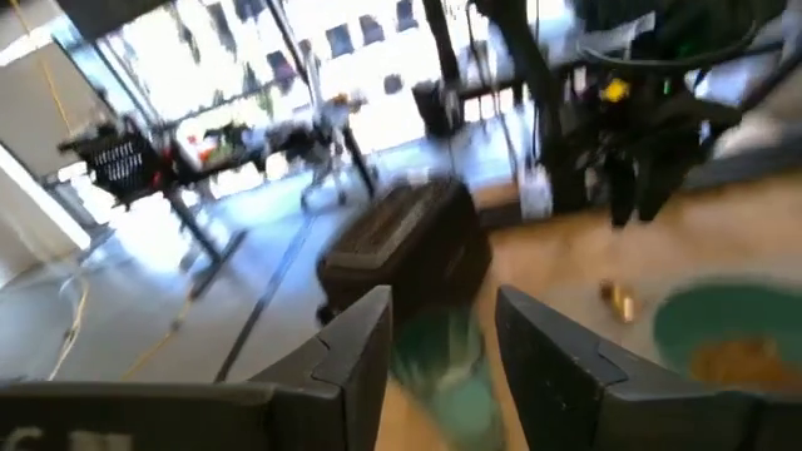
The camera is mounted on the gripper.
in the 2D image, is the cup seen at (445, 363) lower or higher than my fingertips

In the 2D image, the cup seen at (445, 363) appears lower than the fingertips.

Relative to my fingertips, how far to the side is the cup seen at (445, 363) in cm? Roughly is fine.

For the cup seen at (445, 363): 3 cm right.

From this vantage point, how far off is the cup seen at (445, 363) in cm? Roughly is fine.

42 cm, roughly.

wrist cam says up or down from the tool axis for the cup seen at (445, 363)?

Down, in the camera frame.

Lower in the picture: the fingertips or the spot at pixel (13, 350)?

In the picture, the spot at pixel (13, 350) appears lower than the fingertips.

